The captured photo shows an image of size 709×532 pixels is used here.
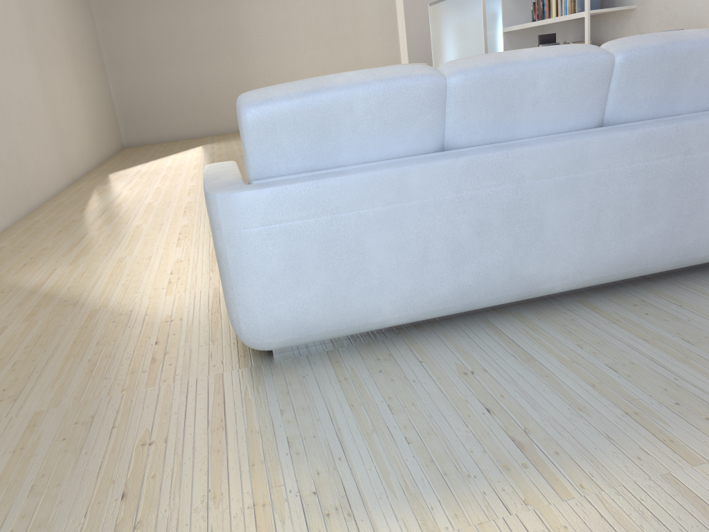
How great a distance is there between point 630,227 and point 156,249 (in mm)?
2605

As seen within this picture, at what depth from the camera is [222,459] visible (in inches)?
58.9

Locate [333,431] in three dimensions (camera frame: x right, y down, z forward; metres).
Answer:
(-0.05, 0.42, 1.56)

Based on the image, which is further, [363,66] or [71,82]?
[363,66]

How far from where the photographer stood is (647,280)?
7.41 ft

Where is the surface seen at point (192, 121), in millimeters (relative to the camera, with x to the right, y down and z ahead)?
(-3030, -2705, 11507)

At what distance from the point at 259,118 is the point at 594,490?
1283 millimetres

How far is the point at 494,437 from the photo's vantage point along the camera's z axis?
145cm

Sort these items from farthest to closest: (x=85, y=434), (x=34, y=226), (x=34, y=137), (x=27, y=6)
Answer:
(x=27, y=6), (x=34, y=137), (x=34, y=226), (x=85, y=434)

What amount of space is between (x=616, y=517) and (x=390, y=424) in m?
0.57

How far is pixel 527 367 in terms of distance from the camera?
5.74 feet

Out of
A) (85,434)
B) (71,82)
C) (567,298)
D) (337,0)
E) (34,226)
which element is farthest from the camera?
(337,0)

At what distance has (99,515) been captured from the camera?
135 centimetres

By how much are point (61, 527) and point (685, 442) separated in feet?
4.49

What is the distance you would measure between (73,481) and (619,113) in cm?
198

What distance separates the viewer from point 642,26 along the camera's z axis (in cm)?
516

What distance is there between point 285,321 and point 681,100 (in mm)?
1545

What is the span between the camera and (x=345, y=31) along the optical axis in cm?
1167

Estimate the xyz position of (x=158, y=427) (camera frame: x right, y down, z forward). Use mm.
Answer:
(-534, 440, 1678)

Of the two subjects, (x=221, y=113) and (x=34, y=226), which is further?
(x=221, y=113)

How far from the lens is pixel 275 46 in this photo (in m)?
11.5

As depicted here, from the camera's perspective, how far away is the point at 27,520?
1.36 metres

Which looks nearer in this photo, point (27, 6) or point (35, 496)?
point (35, 496)
